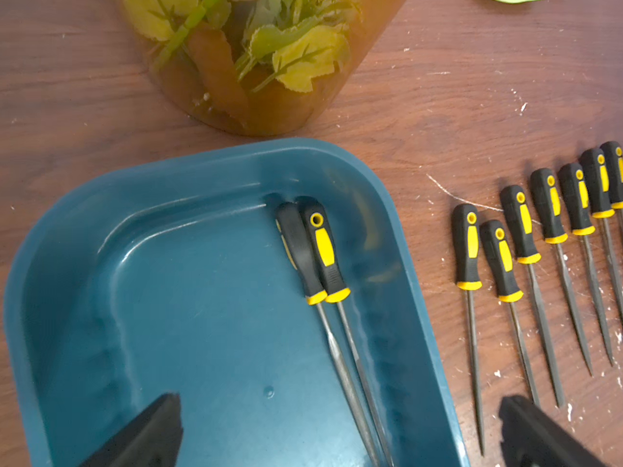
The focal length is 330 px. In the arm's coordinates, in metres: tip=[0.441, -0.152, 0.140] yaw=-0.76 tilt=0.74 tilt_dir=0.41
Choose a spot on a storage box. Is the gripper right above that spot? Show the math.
Storage box: pixel (197, 304)
Spot straight below the gripper: (273, 339)
Error right in the image ≈ -0.045 m
Error up in the image ≈ 0.020 m
Image right, in the arm's axes = (cos(yaw), sin(yaw)) = (cos(-0.76), sin(-0.76)) = (0.725, -0.689)
Image up, in the arm's axes = (-sin(yaw), cos(yaw)) = (0.689, 0.725)
Move = error right × image right + error up × image up = -0.045 × (0.725, -0.689) + 0.020 × (0.689, 0.725) = (-0.019, 0.046) m
Target = tip + move = (0.441, -0.152) + (-0.019, 0.046) = (0.422, -0.106) m
Length of the move = √((-0.019)² + 0.046²) = 0.050 m
Lined up (within 0.02 m)? 0.050 ≥ 0.02, so no
